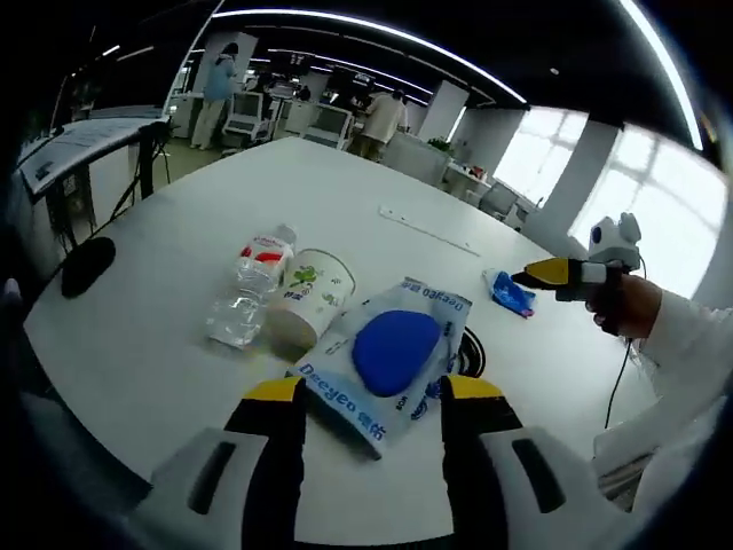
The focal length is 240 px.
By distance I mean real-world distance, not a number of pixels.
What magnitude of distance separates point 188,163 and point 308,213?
2.725 metres

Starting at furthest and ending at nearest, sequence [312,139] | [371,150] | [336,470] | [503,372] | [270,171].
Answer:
[371,150] → [312,139] → [270,171] → [503,372] → [336,470]

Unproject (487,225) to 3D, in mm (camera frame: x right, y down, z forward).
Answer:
(487, -202, 944)

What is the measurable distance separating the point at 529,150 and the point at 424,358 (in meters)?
4.395

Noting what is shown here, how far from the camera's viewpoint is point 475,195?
2.982 meters

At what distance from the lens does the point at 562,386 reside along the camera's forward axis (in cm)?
30.8

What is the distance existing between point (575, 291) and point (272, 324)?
0.991 ft

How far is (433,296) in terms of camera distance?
0.984ft

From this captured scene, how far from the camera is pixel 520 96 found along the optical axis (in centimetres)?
286.5

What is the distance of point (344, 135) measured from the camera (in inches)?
89.26

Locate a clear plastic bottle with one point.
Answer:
(246,292)

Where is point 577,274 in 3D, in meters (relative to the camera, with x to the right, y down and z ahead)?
(0.202, 0.002, 0.176)

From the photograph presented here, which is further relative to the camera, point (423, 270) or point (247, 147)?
point (247, 147)

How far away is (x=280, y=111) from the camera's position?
2737mm

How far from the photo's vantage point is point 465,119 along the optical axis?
211.74 inches

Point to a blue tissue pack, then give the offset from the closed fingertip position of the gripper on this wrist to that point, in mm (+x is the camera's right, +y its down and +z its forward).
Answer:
(509, 291), offset (302, -8, 350)

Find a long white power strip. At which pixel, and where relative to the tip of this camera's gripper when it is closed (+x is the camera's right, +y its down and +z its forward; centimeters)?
[426,229], offset (13.4, -15.6, 46.3)

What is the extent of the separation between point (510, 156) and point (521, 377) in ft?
15.156

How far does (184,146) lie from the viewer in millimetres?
2283

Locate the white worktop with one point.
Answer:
(138, 344)

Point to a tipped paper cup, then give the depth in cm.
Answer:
(308,292), 20.4 cm

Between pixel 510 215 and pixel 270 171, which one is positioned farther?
pixel 510 215
